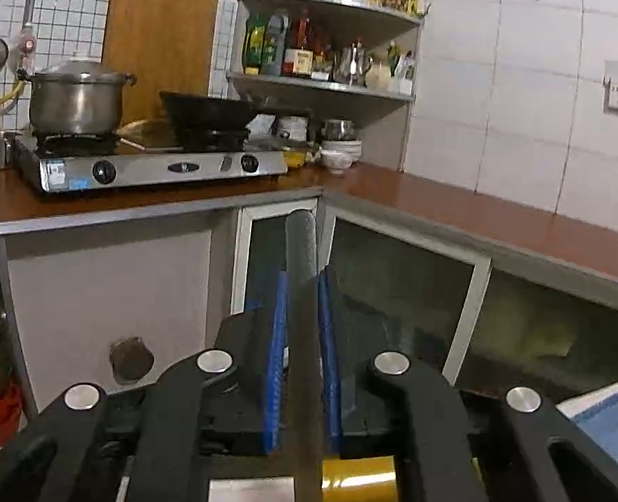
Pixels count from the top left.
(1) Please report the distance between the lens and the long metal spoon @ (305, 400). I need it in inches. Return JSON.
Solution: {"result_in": 4.5}
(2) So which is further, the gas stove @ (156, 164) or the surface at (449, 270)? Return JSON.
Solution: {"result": "surface at (449, 270)"}
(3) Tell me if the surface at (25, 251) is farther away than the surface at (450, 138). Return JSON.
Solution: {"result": false}
